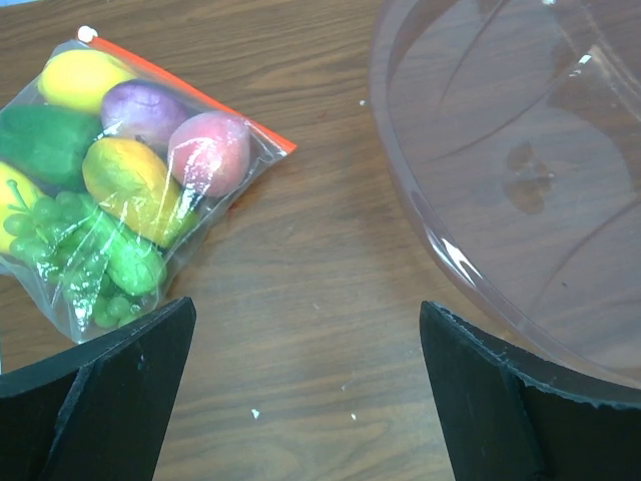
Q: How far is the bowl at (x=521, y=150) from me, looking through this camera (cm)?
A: 39.8
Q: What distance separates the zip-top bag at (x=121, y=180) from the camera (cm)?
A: 31.7
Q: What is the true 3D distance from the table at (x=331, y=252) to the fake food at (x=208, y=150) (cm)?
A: 14.4
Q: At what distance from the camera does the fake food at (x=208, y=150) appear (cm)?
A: 33.0
